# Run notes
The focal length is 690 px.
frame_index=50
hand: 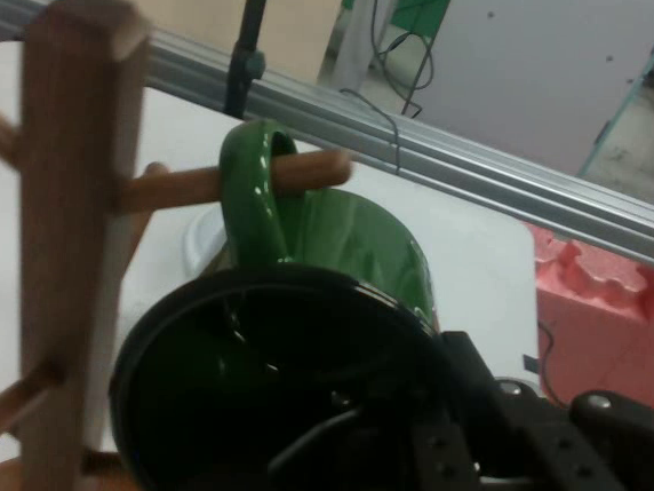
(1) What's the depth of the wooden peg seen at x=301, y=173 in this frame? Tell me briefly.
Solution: Roughly 15.3 cm.
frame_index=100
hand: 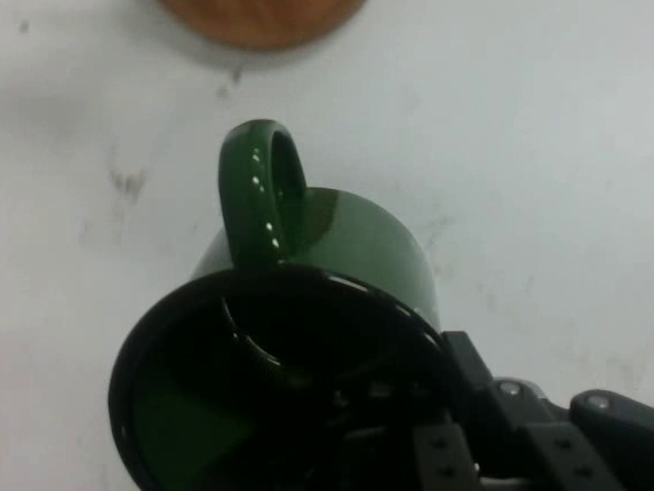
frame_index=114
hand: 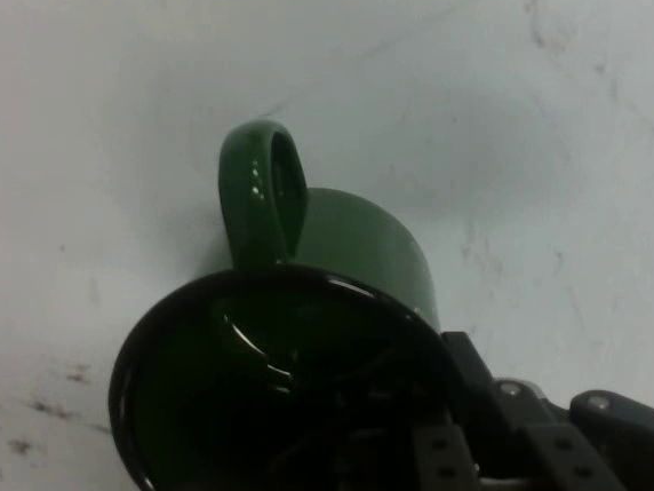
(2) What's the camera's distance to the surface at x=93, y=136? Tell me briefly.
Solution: The camera is 29.3 cm from the surface at x=93, y=136.
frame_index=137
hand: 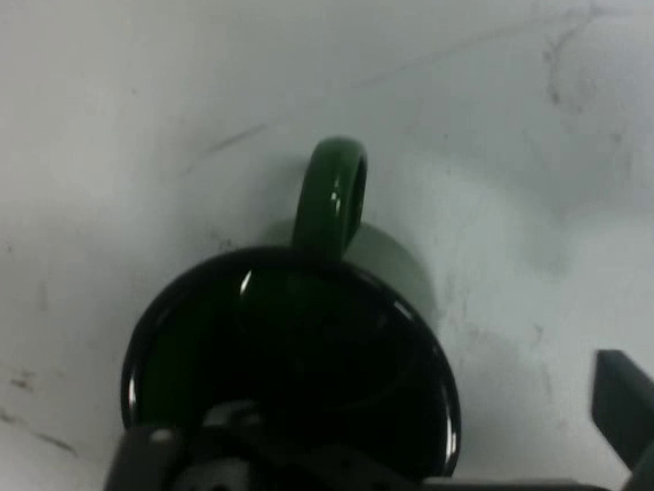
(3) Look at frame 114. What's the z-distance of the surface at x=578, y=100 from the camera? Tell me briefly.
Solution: I'd estimate 26.2 cm.
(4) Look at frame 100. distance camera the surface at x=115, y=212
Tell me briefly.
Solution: I'd estimate 39.3 cm.
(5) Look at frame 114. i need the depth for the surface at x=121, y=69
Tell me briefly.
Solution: Its depth is about 28.8 cm.
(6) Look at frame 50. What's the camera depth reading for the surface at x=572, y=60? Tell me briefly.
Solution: 108.3 cm from the camera.
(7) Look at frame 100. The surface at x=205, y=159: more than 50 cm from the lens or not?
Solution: No
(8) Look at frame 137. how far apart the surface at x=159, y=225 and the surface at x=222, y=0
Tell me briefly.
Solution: Close to 8.6 cm.
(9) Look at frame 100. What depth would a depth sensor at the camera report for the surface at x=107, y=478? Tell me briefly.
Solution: The camera is 36.4 cm from the surface at x=107, y=478.
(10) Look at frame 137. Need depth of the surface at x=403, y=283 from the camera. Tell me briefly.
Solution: About 25.5 cm from the camera.
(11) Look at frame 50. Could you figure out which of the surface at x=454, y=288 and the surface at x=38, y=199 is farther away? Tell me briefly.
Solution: I'd go with the surface at x=454, y=288.
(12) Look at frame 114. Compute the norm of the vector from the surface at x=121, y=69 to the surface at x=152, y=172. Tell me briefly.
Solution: I'd say 4.4 cm.
